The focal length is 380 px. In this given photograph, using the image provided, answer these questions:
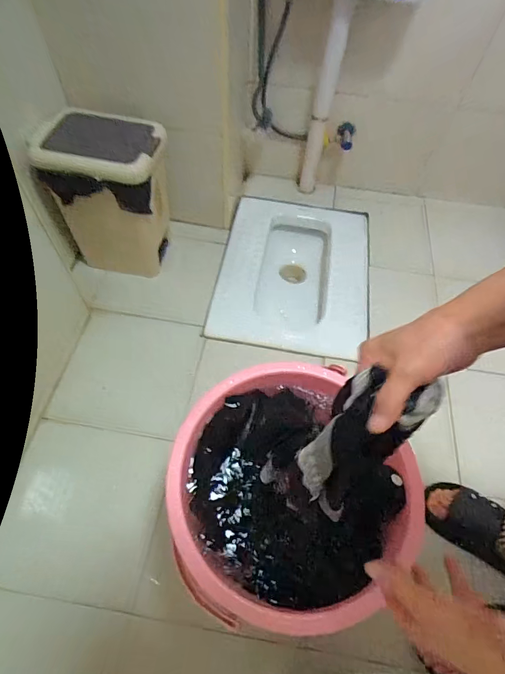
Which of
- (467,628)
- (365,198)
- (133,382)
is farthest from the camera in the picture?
(365,198)

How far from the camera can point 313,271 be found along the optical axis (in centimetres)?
131.2

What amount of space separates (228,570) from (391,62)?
4.022ft

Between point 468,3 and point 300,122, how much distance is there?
490 millimetres

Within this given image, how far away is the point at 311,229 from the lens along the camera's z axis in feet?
4.150

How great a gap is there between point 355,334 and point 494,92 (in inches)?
27.91

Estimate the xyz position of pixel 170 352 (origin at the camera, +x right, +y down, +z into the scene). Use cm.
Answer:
(-20.2, 3.8, 92.9)

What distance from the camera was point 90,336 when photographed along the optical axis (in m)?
0.918

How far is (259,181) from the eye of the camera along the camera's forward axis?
1305 mm

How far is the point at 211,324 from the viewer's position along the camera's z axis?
0.984 meters

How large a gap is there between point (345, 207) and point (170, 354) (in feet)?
2.530

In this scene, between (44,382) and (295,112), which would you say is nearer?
(44,382)

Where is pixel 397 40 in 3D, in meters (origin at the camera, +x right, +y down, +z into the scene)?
(0.366, -0.746, 0.954)

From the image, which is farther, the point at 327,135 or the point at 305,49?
the point at 327,135

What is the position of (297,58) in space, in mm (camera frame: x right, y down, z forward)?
(121, -747, 1018)

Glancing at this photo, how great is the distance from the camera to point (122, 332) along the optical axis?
94.5 cm

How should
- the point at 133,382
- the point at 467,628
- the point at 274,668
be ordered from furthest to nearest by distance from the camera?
the point at 133,382 > the point at 274,668 > the point at 467,628

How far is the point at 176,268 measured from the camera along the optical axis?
3.638ft

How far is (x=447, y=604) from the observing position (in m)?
0.276

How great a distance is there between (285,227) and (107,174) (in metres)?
0.620

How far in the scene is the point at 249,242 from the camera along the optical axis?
3.812 feet

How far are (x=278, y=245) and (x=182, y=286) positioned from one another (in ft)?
1.234
